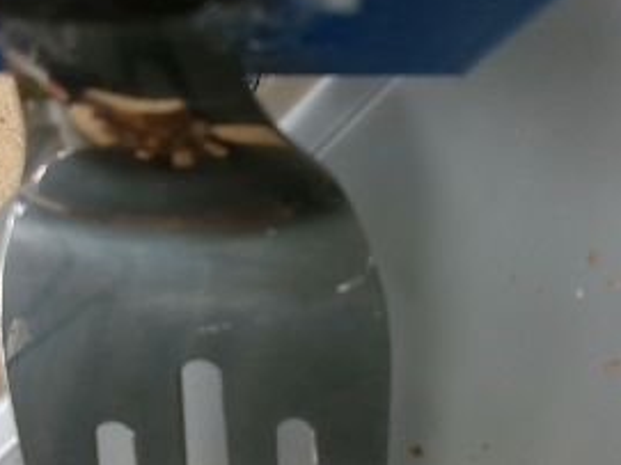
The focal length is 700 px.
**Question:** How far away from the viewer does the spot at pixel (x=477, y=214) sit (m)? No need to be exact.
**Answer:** Approx. 0.14 meters

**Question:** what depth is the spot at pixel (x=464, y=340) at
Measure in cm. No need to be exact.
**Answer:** Approx. 14 centimeters

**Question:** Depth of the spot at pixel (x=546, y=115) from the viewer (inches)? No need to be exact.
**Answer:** Approx. 5 inches

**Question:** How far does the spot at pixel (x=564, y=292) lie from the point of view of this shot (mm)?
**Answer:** Approx. 141 millimeters

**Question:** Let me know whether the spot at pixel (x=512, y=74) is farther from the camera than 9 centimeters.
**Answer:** Yep

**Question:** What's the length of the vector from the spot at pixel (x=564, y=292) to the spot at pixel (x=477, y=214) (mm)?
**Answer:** Approx. 24 millimeters

